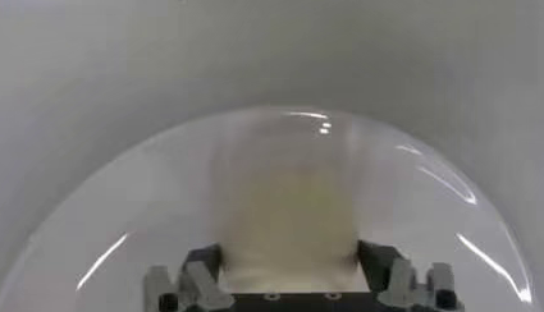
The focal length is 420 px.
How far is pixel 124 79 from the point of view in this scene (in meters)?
0.232

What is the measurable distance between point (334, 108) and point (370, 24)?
5.4 centimetres

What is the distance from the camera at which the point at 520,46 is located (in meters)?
0.265

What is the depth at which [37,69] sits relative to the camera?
0.226m

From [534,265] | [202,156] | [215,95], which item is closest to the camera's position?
[202,156]

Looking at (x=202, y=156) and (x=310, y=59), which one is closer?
(x=202, y=156)

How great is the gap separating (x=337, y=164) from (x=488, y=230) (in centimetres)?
10.1

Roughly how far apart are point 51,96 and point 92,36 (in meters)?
0.039

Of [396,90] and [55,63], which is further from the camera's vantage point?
[396,90]

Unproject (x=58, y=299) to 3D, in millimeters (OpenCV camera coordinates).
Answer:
(-110, 74, 216)

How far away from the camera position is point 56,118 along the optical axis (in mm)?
228

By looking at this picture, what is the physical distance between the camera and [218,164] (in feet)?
0.725

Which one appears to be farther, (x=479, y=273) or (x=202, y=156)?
(x=479, y=273)

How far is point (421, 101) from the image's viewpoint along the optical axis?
10.17 inches

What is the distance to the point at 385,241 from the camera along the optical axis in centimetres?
24.1

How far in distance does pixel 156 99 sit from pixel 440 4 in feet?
0.590

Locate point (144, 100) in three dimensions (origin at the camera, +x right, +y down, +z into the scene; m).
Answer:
(-0.071, -0.031, 0.234)

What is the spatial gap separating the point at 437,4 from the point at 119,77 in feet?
0.633

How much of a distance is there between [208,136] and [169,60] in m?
0.053

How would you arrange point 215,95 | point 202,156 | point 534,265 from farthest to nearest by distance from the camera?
point 534,265
point 215,95
point 202,156

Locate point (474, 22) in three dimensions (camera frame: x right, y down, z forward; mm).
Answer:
(126, -83, 261)

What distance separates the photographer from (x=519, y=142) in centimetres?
26.8

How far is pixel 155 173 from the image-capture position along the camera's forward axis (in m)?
0.215
